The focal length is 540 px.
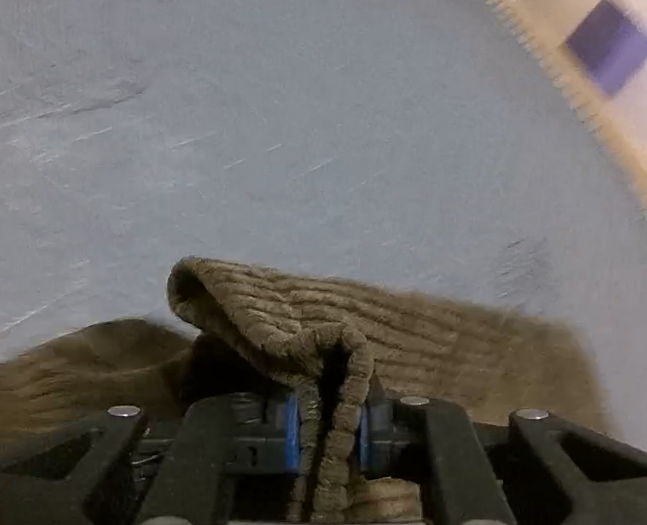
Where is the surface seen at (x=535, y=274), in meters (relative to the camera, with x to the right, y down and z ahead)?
(0.205, 0.013, 0.493)

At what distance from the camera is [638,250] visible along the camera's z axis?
719 mm

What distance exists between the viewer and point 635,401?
18.05 inches

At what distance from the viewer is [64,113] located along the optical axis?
307 mm

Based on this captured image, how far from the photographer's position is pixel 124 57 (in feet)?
1.219

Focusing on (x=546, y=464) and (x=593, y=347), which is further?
(x=593, y=347)

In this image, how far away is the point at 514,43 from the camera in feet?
3.515

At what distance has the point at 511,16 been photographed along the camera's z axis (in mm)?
1167

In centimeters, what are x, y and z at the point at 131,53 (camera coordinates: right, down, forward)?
(-15.0, -16.1, 37.7)

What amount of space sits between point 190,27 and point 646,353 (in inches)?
23.38

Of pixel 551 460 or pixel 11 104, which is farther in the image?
pixel 11 104

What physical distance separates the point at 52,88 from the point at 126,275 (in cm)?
15.2

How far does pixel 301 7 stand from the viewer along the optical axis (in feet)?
1.936

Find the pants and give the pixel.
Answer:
(272, 331)

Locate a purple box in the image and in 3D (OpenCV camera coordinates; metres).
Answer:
[610,44], at (0.713, -0.535, 1.116)

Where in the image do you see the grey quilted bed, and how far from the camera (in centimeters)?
[53,84], 31.5 centimeters

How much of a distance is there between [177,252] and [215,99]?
0.159m

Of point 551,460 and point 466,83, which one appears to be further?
point 466,83

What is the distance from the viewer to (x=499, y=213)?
1.732 ft

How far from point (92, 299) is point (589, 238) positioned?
0.593 m
